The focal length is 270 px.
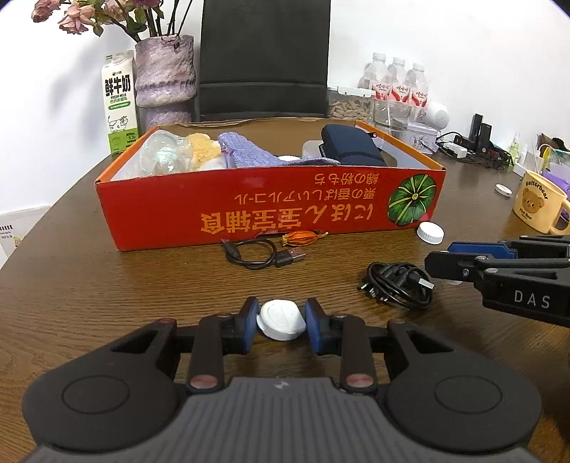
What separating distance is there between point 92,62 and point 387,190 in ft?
2.460

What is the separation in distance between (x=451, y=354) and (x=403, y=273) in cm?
13.2

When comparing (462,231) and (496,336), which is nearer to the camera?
(496,336)

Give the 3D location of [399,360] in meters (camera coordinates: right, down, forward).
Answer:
(0.038, 0.040, 0.074)

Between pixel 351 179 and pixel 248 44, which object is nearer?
pixel 351 179

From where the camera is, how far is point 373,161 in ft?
0.910

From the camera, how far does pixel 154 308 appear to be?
0.172m

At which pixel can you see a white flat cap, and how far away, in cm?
(281, 320), 15.4 cm

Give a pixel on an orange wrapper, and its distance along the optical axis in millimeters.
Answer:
[303, 238], 232 millimeters

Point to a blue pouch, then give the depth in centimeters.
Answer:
(353,144), 28.9 centimeters

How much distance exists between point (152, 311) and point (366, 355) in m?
0.155

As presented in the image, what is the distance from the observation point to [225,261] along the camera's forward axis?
8.60 inches

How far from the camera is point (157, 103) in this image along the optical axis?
43.9cm

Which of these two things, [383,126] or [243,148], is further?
[383,126]

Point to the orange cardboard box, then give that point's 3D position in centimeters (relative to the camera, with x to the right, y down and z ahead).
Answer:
(271, 210), at (-1.0, -2.3, 22.3)

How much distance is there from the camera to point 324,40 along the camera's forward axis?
1.365 ft

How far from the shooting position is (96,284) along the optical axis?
0.608ft

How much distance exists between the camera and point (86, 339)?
0.463 feet

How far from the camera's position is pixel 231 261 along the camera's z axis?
0.217 m

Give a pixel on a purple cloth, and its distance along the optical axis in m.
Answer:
(249, 153), 0.278 m

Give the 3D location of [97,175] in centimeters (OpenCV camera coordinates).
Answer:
(-34.0, -11.5, 39.1)

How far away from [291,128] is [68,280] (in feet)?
1.228

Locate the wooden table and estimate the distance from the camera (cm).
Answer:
[107,292], 18.0 cm
